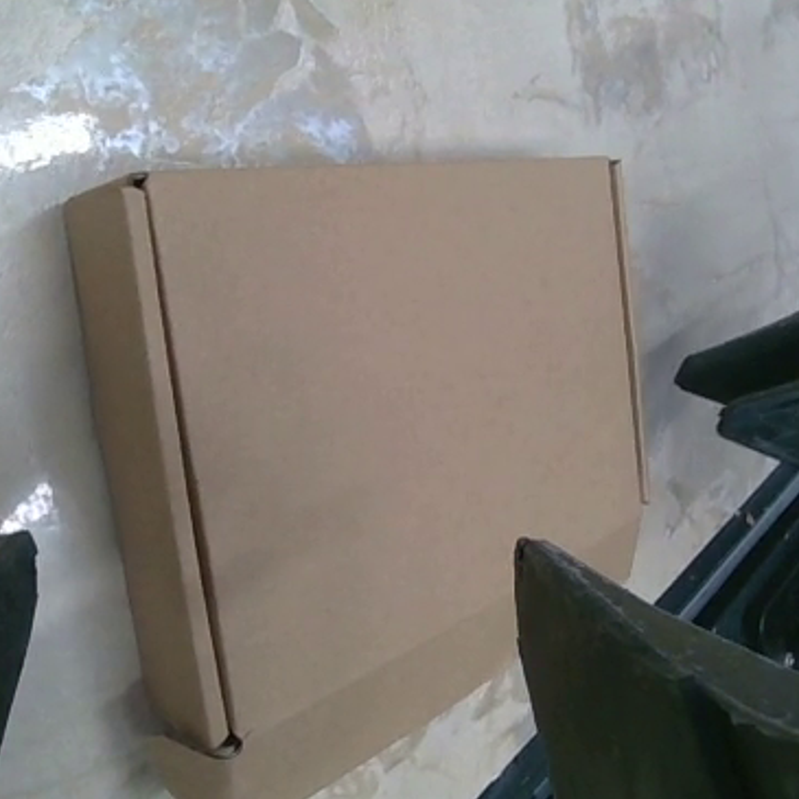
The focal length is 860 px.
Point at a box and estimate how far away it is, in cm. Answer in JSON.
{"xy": [364, 381], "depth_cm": 22.1}
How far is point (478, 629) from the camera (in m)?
0.260
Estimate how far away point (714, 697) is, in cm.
7.9
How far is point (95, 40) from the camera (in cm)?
20.6
